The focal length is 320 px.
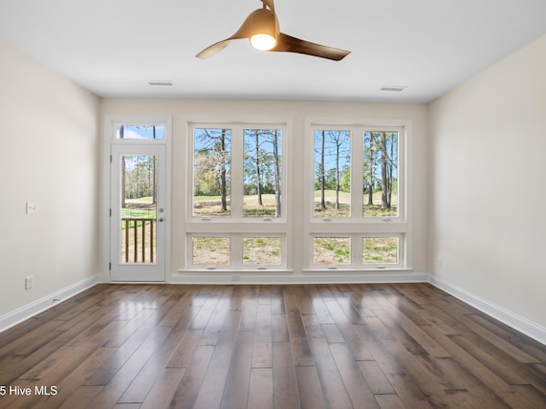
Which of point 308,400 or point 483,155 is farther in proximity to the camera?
point 483,155

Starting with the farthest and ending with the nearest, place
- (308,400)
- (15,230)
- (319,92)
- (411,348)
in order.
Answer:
1. (319,92)
2. (15,230)
3. (411,348)
4. (308,400)

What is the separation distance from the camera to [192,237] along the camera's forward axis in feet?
16.0

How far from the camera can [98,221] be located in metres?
4.74

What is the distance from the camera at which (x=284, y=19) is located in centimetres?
267

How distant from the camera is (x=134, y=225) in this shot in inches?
189

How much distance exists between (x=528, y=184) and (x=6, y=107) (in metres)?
5.08

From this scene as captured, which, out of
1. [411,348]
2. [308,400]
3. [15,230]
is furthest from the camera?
[15,230]

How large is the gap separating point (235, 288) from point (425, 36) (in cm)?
372

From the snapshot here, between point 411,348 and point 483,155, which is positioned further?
point 483,155

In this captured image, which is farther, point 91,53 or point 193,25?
point 91,53

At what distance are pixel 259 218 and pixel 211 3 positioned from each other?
301cm

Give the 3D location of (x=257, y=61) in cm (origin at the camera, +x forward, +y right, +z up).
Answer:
(344, -16, 154)

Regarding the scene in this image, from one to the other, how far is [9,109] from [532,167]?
5060mm

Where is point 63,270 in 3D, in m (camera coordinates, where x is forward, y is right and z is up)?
(3.98, -2.59, -0.82)

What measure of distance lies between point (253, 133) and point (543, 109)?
11.2 feet

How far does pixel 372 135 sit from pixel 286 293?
2.76 meters

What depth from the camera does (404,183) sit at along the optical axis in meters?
4.93

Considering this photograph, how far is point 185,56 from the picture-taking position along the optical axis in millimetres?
3363

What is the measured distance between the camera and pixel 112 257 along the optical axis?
4.77m

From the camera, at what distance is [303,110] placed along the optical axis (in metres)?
4.79

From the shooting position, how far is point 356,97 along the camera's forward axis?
463 cm

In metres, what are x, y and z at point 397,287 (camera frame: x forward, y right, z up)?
(4.56, 1.79, -1.19)
